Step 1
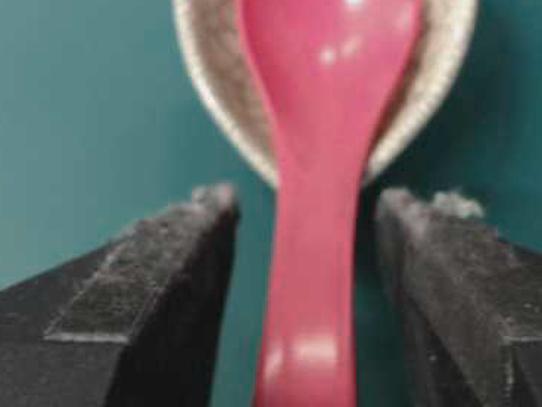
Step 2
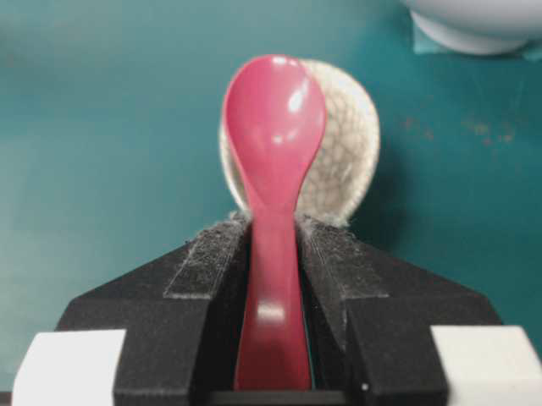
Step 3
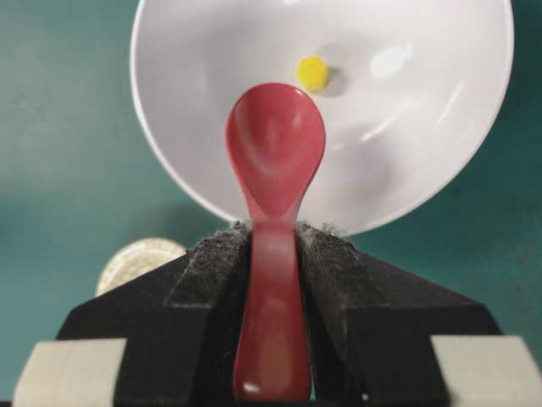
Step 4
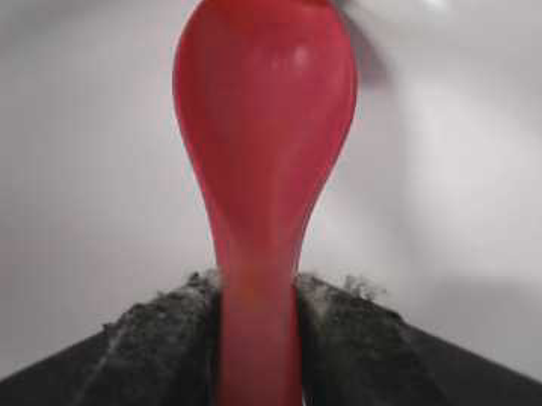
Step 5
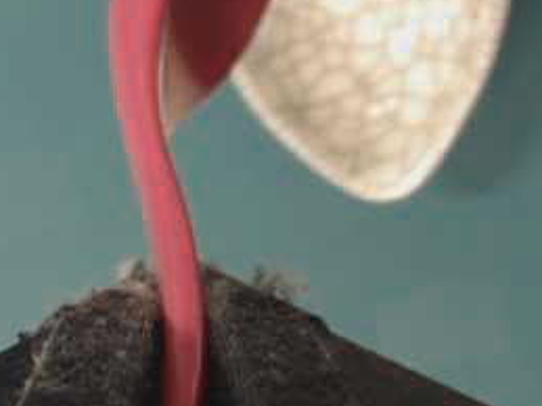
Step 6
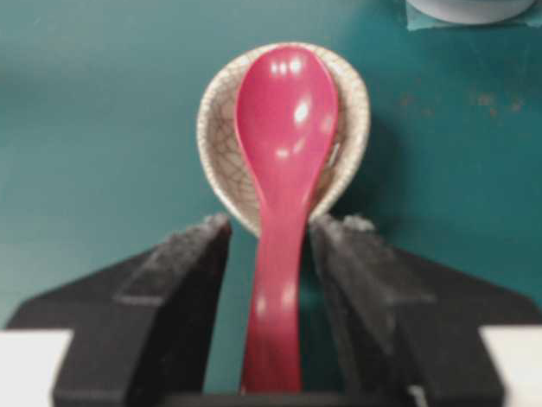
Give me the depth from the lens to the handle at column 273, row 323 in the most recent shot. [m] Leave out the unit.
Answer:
0.148
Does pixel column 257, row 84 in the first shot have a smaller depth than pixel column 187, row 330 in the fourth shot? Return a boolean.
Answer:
false
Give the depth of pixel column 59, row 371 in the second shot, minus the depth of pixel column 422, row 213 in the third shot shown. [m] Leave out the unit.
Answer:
-0.198
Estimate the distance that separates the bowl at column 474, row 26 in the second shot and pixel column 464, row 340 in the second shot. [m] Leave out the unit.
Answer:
0.189
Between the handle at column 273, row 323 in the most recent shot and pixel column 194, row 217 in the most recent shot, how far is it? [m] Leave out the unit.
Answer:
0.083
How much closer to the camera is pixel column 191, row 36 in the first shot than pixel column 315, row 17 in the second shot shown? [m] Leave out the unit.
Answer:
0.099
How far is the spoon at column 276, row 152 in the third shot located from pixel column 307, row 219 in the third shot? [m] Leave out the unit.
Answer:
0.067
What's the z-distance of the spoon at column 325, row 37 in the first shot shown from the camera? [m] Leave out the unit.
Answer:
0.205
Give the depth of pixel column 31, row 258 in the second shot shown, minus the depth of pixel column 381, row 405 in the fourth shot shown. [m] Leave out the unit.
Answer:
0.137
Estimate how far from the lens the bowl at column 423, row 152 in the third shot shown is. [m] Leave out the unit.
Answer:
0.235
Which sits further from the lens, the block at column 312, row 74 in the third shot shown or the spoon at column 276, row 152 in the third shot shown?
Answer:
block
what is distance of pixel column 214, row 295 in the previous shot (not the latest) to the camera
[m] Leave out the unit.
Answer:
0.136
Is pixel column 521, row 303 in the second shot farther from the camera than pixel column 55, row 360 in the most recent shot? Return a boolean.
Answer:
true
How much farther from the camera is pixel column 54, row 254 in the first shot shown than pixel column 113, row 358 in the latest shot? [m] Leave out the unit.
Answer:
0.123
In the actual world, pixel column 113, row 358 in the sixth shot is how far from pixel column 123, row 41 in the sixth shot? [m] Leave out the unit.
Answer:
0.242
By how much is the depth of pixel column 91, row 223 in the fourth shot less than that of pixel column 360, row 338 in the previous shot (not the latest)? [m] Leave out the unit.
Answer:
0.090
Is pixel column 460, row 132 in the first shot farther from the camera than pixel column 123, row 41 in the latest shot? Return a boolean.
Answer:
false
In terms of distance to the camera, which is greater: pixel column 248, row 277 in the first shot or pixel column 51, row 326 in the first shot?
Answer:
pixel column 248, row 277 in the first shot
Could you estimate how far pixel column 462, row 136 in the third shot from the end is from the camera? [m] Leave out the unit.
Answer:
0.218
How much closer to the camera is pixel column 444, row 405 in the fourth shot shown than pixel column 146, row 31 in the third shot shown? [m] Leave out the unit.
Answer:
0.149
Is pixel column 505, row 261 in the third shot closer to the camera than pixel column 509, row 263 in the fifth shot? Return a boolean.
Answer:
true
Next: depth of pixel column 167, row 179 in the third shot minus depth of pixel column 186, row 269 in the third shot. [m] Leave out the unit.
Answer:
0.193
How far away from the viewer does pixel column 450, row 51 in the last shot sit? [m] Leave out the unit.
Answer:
0.258
